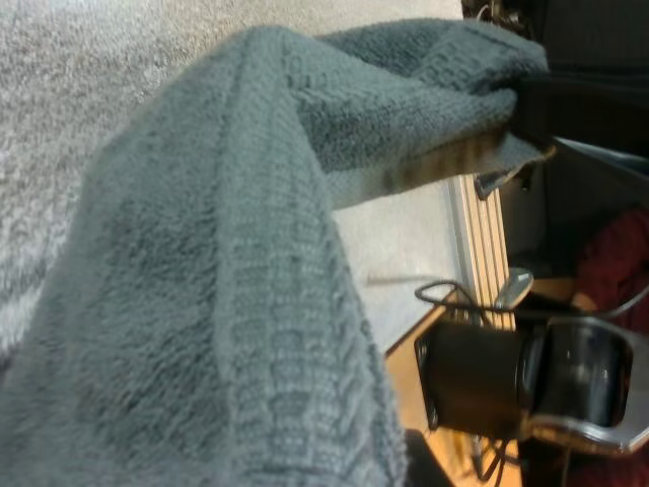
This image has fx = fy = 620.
How far off is the point at column 516, row 405 from whoever took this picture?
[a] 9.7 centimetres
[b] 46.5 centimetres
[c] 4.4 centimetres
[d] 21.2 centimetres
[b]
Compare the point at column 3, row 39 with the point at column 451, row 280: which one is closer to the camera?
[a] the point at column 3, row 39
[b] the point at column 451, row 280
[a]
At what distance from the camera does the point at column 443, row 216 appear?
[a] 31.8 centimetres
[b] 10.0 centimetres
[c] 17.8 centimetres
[d] 56.7 centimetres
[d]
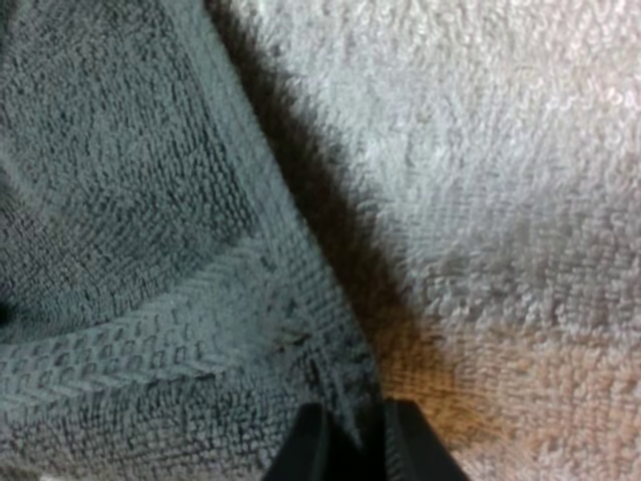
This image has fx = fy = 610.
How far off is the point at column 545, row 324 from whoever took this picture?
[a] 3.8 centimetres
[b] 7.2 centimetres
[c] 13.6 centimetres
[c]
Compare the point at column 564, row 80 with the point at column 369, row 203: which one is closer to the camera?
[a] the point at column 369, row 203
[b] the point at column 564, row 80
[b]
At what distance from the camera does the point at column 175, row 433 appear?
[a] 8.9 centimetres
[b] 13.6 centimetres
[b]
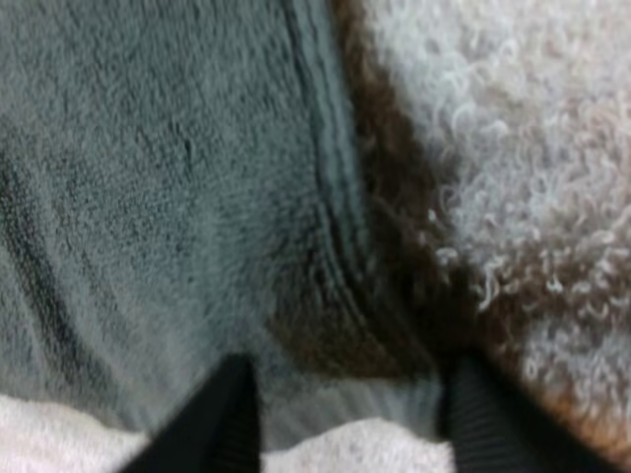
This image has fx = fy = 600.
How far off is the point at column 56, row 414 from whoever took this picture?
[a] 54.4 centimetres
[b] 108.6 centimetres
[c] 216.8 centimetres
[d] 27.2 centimetres
[d]
Compare the point at column 449, row 48 with the point at column 140, row 91: which one is closer to the camera?
[a] the point at column 449, row 48
[b] the point at column 140, row 91
[a]
At what distance from the camera does the point at column 316, row 158 appear?
[a] 24.6 centimetres
[b] 11.7 centimetres
[b]
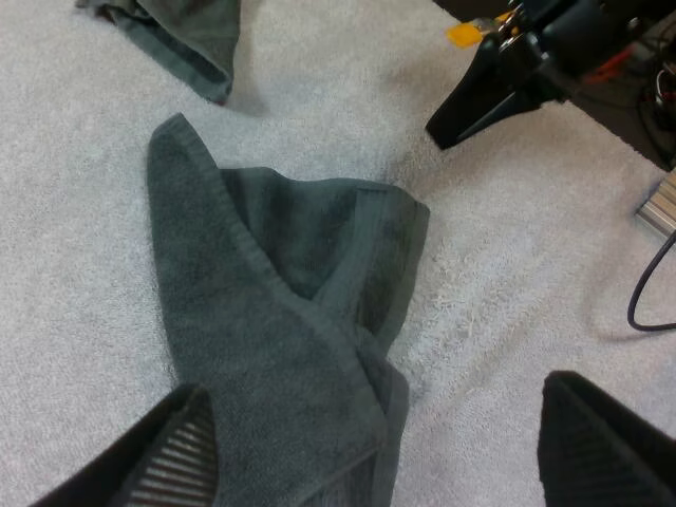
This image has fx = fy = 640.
How far off is the point at column 205, row 350 from whoever took this picture?
[a] 41.0 centimetres
[b] 64.0 centimetres
[a]
Compare the point at column 424, row 107 with the point at column 546, row 90: which one is closer to the camera?
[a] the point at column 424, row 107
[b] the point at column 546, row 90
[b]
At what distance from the camera does the point at column 112, row 207 appear?
[a] 9.7 centimetres
[b] 101.3 centimetres
[c] 46.4 centimetres
[d] 21.3 centimetres
[c]
